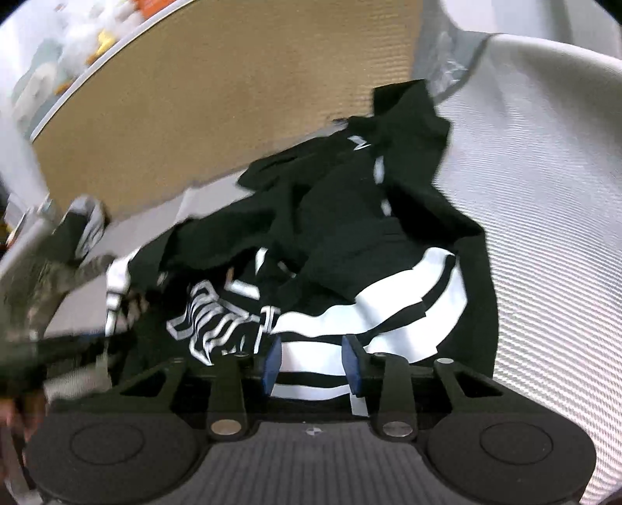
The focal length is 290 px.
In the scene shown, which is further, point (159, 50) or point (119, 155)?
point (119, 155)

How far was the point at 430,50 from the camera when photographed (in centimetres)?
40.3

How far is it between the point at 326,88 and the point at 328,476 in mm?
574

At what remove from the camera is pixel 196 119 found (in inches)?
20.08

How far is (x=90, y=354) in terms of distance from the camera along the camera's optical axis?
16.8cm

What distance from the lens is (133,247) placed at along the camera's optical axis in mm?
463

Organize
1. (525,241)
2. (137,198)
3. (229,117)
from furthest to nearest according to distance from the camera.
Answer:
(137,198)
(229,117)
(525,241)

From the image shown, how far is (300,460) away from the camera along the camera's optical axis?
0.047 metres

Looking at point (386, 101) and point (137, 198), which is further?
point (137, 198)

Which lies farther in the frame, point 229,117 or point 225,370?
point 229,117

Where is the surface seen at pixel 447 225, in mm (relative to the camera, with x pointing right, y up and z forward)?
(107, 39, 213)

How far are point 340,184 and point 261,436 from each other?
22.8 cm

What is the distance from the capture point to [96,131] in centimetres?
51.7

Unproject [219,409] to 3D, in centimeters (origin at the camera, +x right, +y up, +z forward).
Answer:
(-2.2, -3.1, 5.9)

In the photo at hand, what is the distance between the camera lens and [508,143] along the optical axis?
285mm

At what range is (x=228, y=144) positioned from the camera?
1.771 feet

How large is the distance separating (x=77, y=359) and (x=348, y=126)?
0.472m

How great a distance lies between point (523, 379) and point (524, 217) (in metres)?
0.152

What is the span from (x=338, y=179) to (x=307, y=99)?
1.116ft

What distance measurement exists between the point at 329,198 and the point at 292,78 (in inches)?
14.94

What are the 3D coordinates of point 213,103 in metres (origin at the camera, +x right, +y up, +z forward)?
(-0.206, 0.349, 0.490)

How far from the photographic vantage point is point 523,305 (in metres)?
0.158

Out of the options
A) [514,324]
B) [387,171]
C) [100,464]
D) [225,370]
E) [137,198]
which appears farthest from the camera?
[137,198]
